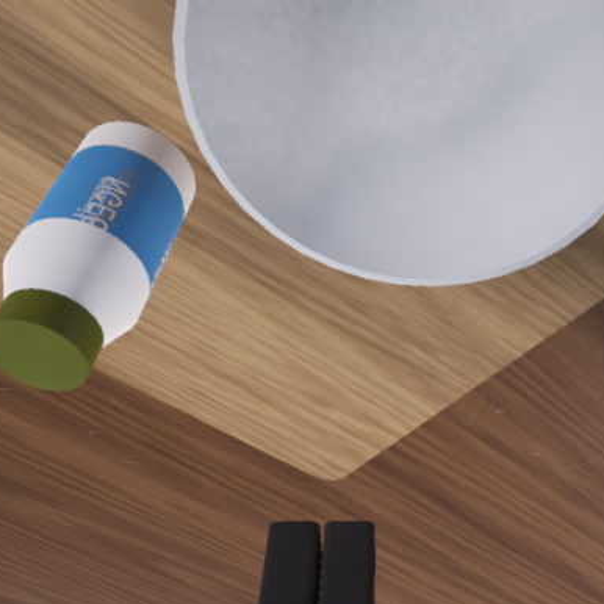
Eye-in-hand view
In the comparison of the bottle and the bowl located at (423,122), the gripper's nearest is the bottle.
Point (61,459) lies roughly 354 millimetres from the fingertips.
